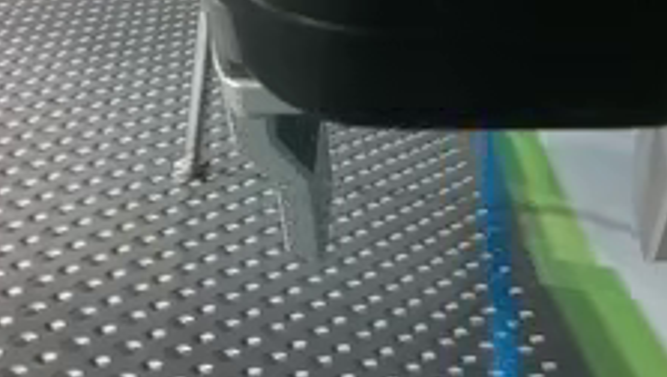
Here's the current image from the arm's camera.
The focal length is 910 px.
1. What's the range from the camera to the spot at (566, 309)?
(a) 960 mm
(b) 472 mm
b
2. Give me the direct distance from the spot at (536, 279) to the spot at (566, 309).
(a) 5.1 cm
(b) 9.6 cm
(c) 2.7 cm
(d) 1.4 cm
c
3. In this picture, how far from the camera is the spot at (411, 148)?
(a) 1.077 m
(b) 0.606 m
b
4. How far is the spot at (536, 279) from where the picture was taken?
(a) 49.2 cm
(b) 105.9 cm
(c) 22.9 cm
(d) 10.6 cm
a
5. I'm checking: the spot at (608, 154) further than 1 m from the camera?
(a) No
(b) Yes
a
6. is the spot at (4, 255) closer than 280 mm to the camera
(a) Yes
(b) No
b
